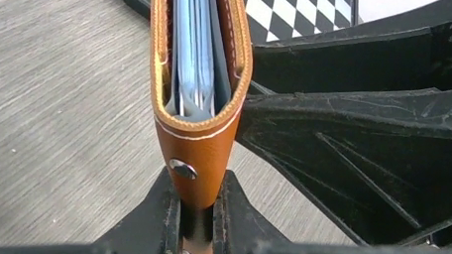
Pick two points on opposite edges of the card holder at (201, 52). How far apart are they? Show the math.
Physical size ≈ 1.9 cm
Edges: (152, 83), (249, 83)
Size in the image = 249 - 152 = 97 px
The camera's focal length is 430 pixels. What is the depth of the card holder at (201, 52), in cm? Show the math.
Depth = focal length * physical size / size in the image = 430 * 1.9 / 97 = 8.4 cm
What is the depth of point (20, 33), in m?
0.312
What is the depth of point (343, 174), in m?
0.154
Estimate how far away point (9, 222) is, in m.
0.262
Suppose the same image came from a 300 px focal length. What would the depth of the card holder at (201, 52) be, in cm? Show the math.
Depth = focal length * physical size / size in the image = 300 * 1.9 / 97 = 5.9 cm
